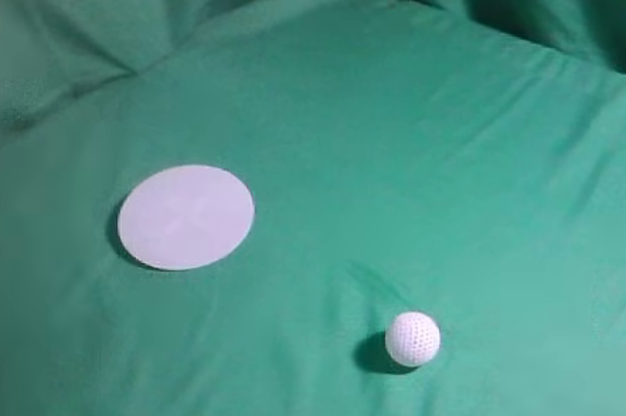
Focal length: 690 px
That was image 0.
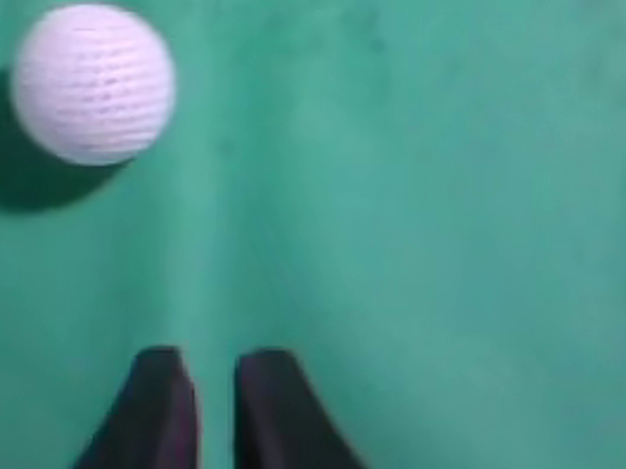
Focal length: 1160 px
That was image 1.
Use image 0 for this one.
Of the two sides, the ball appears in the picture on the right.
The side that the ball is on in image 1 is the left.
